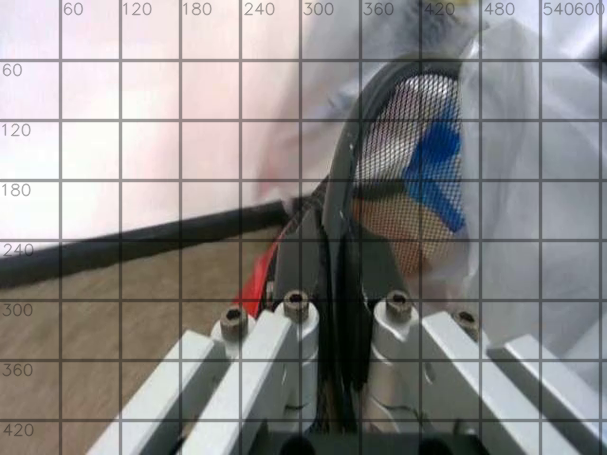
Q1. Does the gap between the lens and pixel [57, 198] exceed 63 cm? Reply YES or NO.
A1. NO

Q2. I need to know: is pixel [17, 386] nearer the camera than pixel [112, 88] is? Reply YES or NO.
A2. NO

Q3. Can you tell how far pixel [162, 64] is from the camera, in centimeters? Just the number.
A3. 24.8

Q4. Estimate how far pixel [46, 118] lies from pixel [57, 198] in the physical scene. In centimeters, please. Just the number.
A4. 8.3

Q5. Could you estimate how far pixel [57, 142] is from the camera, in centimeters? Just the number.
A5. 26.0

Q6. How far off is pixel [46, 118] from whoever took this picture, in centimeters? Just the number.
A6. 24.1

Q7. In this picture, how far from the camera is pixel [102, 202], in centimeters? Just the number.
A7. 32.8

